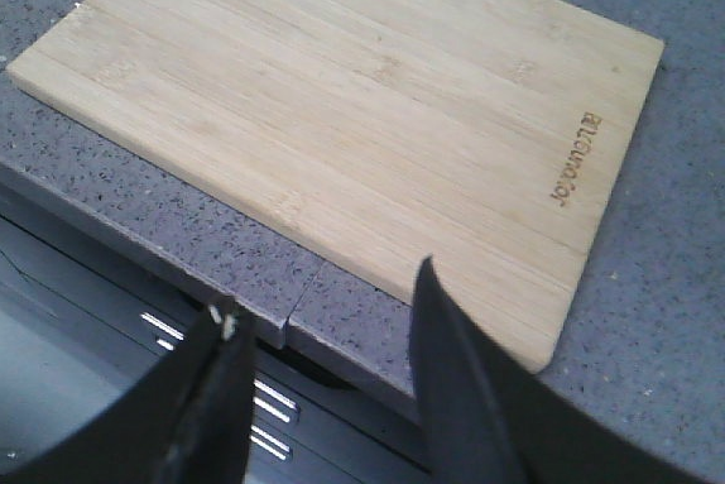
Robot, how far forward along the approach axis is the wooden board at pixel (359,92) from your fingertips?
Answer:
~260 mm
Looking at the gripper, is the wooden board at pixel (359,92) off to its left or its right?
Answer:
right
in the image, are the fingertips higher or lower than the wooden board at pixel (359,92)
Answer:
lower
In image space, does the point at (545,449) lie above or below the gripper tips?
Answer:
below
